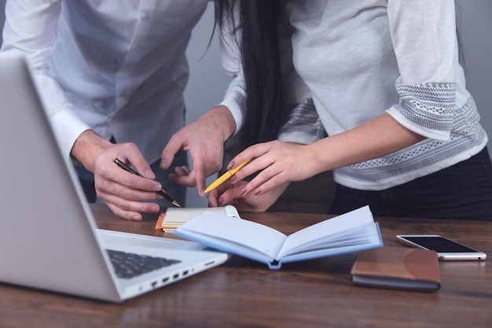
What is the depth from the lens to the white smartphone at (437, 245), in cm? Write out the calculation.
Edge pixels: (396, 235), (486, 257)
Real size across the line of sight ≈ 14.7 cm
Size in pixels = √((486 − 396)² + (257 − 235)²) = 93 px
Focal length ≈ 570 px
Distance = focal length × real size / size in pixels = 570 × 14.7 / 93 = 90.1 cm
